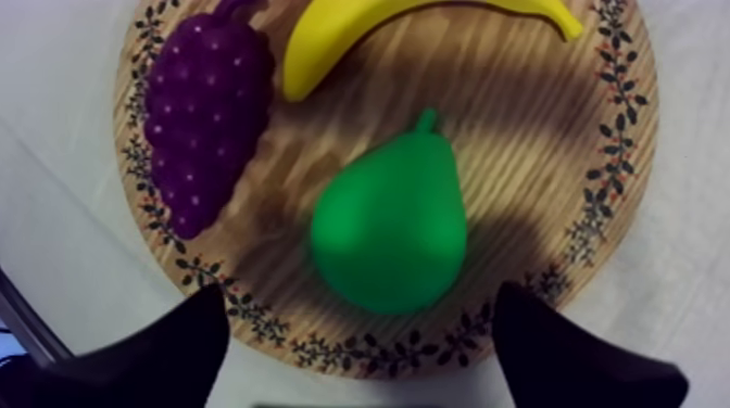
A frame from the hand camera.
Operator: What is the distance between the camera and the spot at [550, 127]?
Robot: 198 millimeters
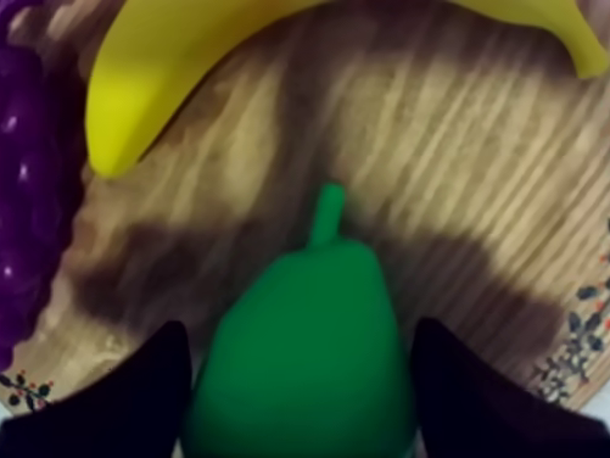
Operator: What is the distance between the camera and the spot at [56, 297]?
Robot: 155 millimeters
